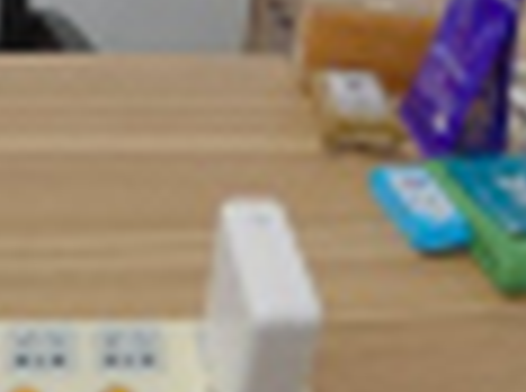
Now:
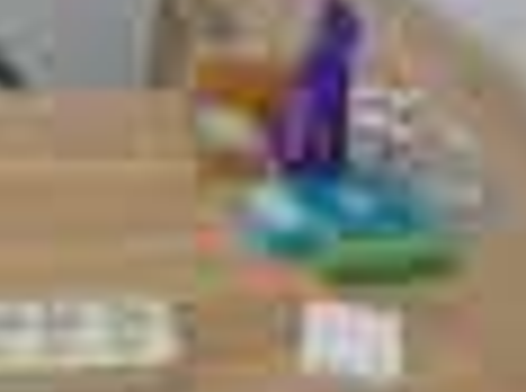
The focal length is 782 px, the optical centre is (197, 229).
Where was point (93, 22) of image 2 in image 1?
[179, 4]
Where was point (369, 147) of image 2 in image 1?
out of view
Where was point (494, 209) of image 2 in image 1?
out of view
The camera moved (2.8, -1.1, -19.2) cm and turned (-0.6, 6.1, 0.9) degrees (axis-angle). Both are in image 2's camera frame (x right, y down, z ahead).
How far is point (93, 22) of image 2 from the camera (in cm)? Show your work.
Match in image 1: (179, 4)
Lens distortion: too large to triangulate
Depth: about 196.6 cm
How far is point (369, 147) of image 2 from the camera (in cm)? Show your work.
Match in image 1: out of view, so can't triangulate
Depth: about 90.9 cm
